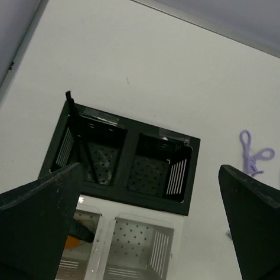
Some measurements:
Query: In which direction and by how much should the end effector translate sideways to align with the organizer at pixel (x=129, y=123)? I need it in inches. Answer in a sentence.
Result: The side offset from the fingertips to the organizer at pixel (x=129, y=123) works out to 1.3 in to the left.
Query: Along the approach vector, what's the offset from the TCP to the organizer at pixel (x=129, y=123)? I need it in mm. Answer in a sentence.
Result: In the pointing direction, the distance still to close between the jaws and the organizer at pixel (x=129, y=123) is 127 mm.
